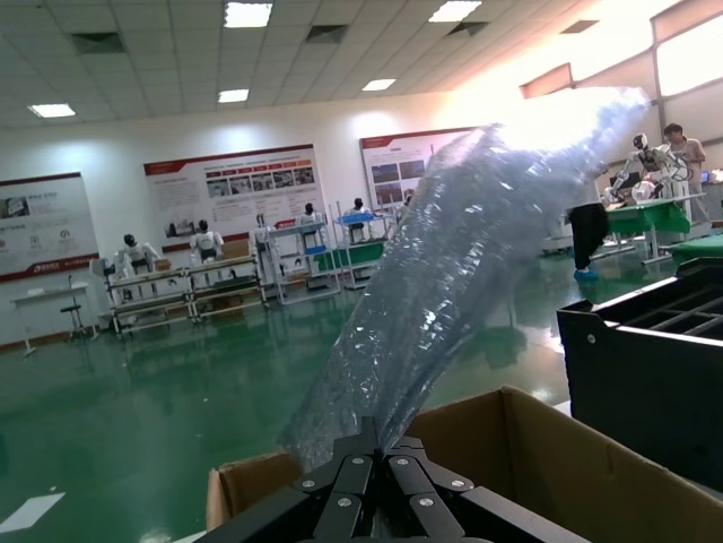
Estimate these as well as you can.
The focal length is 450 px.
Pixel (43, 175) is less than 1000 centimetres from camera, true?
yes
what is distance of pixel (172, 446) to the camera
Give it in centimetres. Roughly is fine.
Around 239 centimetres.
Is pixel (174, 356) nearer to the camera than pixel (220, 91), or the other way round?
Pixel (174, 356).
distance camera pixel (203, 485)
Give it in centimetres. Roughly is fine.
Pixel (203, 485) sits about 194 centimetres away.
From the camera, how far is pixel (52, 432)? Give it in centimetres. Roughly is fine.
Around 289 centimetres.
